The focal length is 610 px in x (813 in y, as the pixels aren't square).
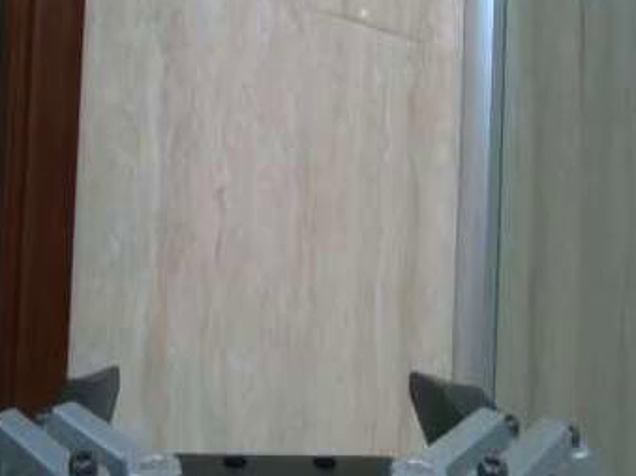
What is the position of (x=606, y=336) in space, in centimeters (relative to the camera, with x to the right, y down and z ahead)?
(42.7, 10.8, 98.1)

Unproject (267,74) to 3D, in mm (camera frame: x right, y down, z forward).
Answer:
(-51, -124, 605)

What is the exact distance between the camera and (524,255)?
84.3cm

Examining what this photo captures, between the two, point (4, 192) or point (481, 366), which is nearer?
point (4, 192)

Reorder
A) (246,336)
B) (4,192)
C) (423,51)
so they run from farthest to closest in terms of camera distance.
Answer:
(423,51) → (246,336) → (4,192)

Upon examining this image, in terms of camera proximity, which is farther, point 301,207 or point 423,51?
point 423,51

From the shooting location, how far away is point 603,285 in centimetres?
97.7

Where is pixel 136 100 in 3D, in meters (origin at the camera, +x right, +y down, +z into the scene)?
(-0.161, -0.092, 0.522)

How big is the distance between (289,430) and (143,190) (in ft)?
0.778

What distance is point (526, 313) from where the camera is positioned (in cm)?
85.2

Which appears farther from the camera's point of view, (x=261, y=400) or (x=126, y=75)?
(x=261, y=400)

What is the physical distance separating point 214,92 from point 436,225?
1.024 ft

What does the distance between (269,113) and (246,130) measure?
0.098ft

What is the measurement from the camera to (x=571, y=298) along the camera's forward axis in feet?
3.035

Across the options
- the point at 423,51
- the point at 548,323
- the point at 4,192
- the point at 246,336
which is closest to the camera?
the point at 4,192

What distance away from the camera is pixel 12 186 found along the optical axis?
17.70 inches

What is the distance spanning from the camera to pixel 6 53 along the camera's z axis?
1.477 ft

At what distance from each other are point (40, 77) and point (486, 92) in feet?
1.730

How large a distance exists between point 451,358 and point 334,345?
178 mm

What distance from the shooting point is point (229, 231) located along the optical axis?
1.904 ft

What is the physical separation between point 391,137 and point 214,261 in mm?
248

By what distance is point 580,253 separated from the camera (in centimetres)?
93.8

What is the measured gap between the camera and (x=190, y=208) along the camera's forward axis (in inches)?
21.84
